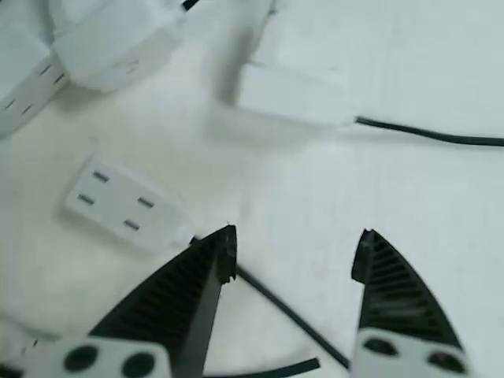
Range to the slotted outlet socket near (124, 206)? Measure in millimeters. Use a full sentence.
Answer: From the lens, the slotted outlet socket near (124, 206) is about 174 millimeters away.
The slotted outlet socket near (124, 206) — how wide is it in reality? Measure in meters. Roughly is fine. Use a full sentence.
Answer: The slotted outlet socket near (124, 206) measures 0.03 meters across.
